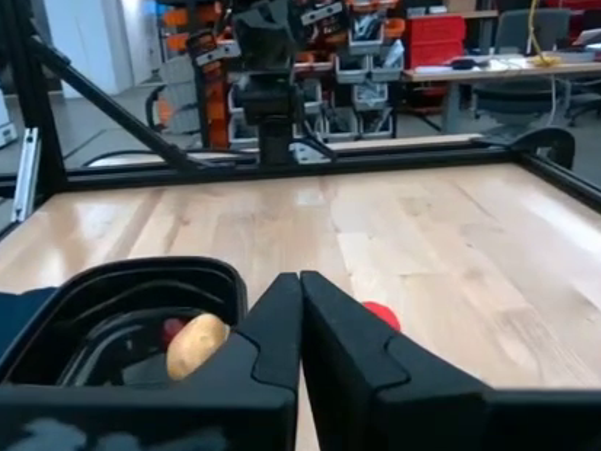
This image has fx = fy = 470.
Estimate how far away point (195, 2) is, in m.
2.38
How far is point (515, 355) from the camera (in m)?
0.33
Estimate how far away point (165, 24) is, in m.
2.58
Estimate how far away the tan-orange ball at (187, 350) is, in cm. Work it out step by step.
Physical span ≈ 5.1 cm
Edge pixels: (168, 370), (219, 318)
Apparent span = √((219 − 168)² + (370 − 318)²) = 73 px
Distance from the camera = focal length × physical span / apparent span = 470 × 5.1 / 73 = 32.8 cm
